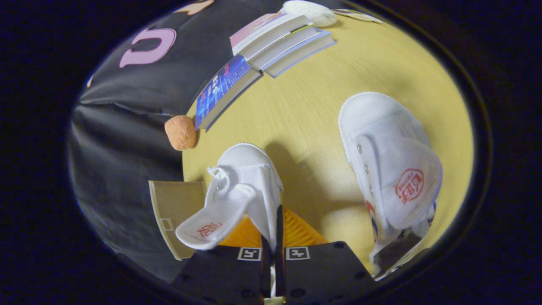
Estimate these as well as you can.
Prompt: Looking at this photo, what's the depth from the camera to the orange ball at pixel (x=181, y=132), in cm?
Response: Roughly 38.7cm

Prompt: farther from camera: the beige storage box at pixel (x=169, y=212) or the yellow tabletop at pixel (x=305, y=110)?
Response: The beige storage box

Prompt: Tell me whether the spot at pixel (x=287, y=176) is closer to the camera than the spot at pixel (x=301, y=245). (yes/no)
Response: No

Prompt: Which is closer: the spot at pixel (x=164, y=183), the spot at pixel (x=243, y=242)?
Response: The spot at pixel (x=243, y=242)

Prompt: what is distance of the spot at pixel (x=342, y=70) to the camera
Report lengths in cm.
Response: Roughly 15.7cm

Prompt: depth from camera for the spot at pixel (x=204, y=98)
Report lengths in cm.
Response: Roughly 36.6cm

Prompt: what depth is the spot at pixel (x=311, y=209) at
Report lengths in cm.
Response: Roughly 18.0cm

